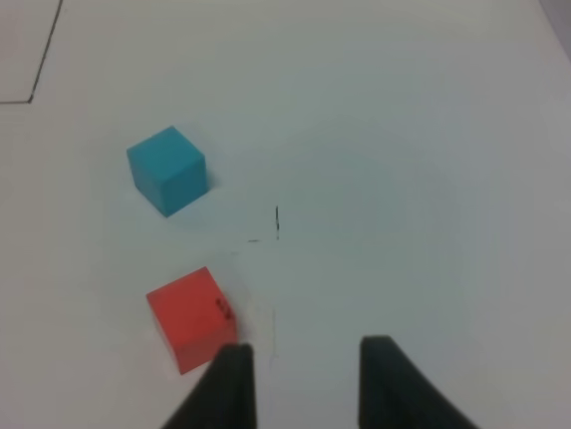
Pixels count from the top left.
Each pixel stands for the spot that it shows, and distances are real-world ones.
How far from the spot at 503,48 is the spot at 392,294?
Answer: Around 30.9 cm, point to point.
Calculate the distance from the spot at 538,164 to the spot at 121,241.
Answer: ~33.2 cm
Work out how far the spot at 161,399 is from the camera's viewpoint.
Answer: About 36.0 cm from the camera.
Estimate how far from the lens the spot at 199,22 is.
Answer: I'd estimate 58.9 cm.
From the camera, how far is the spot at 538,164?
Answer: It's 49.6 cm away.
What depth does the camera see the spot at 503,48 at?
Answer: About 58.9 cm from the camera.
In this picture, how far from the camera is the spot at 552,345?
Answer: Its depth is about 39.5 cm.
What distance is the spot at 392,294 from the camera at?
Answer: Depth: 41.2 cm.
